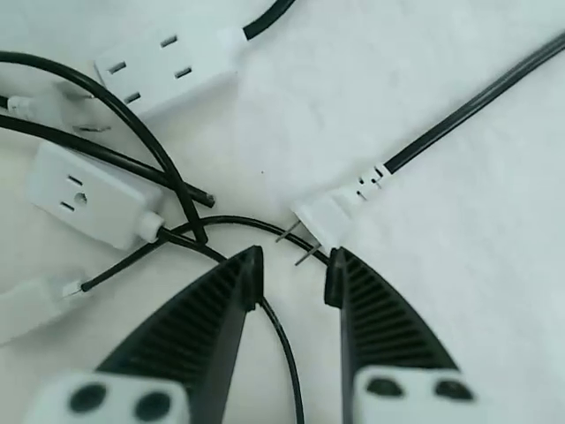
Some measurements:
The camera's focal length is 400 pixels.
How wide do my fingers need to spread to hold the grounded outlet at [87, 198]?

0.03 metres

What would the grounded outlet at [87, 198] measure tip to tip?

0.05 metres

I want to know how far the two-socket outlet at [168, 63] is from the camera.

0.16 metres

